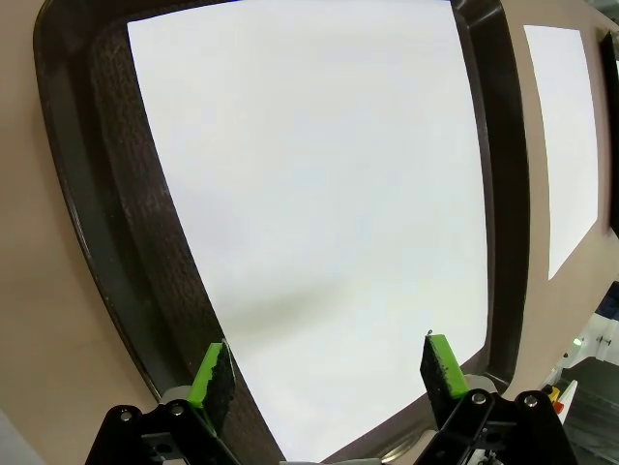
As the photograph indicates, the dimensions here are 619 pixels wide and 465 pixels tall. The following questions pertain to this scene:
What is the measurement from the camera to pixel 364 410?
24.4cm

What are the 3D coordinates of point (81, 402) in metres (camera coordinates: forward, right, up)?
(0.150, -0.120, -0.088)

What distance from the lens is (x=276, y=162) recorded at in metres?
0.18

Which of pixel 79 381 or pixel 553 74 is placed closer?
pixel 79 381

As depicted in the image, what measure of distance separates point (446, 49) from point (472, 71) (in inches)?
1.54

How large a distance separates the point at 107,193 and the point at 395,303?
0.628 feet

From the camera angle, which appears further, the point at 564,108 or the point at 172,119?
the point at 564,108

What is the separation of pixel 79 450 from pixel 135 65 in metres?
0.21

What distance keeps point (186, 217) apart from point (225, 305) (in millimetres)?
51

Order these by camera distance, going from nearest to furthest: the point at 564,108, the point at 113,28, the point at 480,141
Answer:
the point at 113,28 → the point at 480,141 → the point at 564,108

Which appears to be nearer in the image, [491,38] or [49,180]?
[49,180]

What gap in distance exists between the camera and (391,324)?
0.24m

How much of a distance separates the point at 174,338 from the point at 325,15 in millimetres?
200

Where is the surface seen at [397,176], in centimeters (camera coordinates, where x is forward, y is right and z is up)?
(21.8, 6.1, 4.1)

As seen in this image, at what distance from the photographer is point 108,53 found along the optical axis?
130 mm

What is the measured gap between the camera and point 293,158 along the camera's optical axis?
183mm

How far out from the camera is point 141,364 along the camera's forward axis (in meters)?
0.16

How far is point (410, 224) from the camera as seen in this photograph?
0.23 meters

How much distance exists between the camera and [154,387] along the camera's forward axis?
0.17m

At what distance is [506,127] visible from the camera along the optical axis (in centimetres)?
26.2

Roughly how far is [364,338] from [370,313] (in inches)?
0.72

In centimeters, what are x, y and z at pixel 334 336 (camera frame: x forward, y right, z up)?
(21.7, 2.0, -6.1)

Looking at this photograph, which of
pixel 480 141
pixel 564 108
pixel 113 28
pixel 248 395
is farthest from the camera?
pixel 564 108
